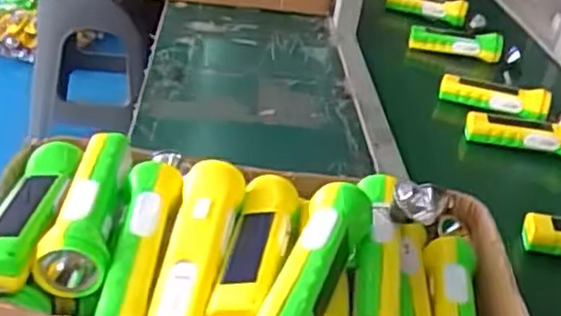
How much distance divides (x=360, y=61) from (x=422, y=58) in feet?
0.73

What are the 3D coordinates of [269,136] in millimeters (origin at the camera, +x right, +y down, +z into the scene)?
(-15, -27, 883)

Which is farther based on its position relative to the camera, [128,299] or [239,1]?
[239,1]

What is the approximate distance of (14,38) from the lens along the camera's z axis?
2300mm

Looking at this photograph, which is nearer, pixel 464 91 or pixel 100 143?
pixel 100 143

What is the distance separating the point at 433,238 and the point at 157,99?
0.43m

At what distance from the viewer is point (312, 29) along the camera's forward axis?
3.892 ft

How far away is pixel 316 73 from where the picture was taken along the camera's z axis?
1.04 metres

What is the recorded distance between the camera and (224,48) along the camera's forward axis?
1.09m

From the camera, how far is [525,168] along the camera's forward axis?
0.94 m

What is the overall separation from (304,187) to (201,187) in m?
0.13

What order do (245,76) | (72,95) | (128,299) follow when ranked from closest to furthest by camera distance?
(128,299), (245,76), (72,95)

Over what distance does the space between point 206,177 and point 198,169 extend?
0.01 m

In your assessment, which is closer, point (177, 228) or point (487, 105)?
point (177, 228)

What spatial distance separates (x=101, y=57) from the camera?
2118mm

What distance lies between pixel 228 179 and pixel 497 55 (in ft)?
2.50

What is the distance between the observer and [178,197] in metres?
0.59

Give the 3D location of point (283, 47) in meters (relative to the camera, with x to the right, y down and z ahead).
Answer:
(0.005, -0.173, 1.075)

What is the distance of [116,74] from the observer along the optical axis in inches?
81.46

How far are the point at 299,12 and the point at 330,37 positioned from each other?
0.12 meters

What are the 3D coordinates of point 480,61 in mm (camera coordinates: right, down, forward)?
(356, -172, 1197)

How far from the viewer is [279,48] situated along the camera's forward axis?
1.07 meters

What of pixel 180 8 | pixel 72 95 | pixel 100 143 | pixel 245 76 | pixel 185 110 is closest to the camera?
pixel 100 143
